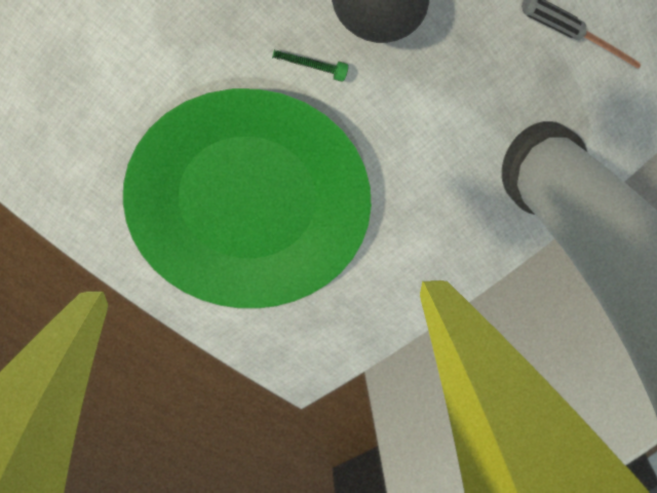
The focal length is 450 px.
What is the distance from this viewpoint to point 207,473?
2218mm

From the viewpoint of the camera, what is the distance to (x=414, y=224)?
0.416 metres

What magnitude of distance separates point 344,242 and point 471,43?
203 mm

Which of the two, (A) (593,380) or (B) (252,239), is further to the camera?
(A) (593,380)

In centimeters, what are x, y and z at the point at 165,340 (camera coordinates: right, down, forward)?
(-62.0, 36.2, 161.1)

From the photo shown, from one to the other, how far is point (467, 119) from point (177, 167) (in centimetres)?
24.9

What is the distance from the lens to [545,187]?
1.080 ft

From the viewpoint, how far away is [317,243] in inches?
15.97

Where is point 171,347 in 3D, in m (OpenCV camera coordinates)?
(-0.605, 0.395, 1.635)

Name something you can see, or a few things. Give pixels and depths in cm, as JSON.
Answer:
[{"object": "screwdriver", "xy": [569, 26], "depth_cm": 30.1}, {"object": "plate", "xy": [246, 198], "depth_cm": 37.9}, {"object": "bolt", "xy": [316, 65], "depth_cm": 31.6}]

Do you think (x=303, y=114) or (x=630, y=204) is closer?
(x=630, y=204)

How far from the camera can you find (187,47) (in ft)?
1.004

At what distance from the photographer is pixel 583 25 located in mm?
303

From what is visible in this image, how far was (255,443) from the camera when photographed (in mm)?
2054

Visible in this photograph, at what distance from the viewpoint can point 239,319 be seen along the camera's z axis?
0.461 meters

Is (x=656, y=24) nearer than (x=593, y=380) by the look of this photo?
Yes

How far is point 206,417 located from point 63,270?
3.127 feet

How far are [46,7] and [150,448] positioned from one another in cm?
227.7
